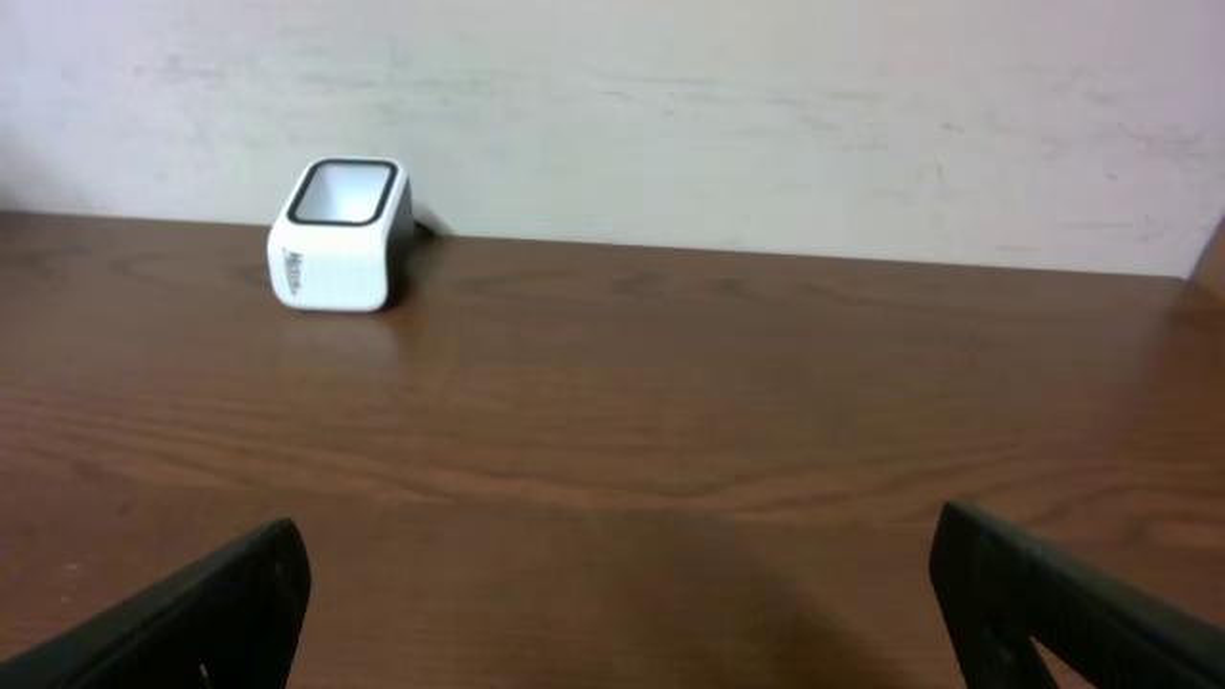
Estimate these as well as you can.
Not the length, the width: how wide is the white barcode scanner at 347,209? A rough figure will do.
Answer: Roughly 88mm.
Let me know the depth of the white barcode scanner at 347,209. A rough figure will do.
Answer: Roughly 480mm.
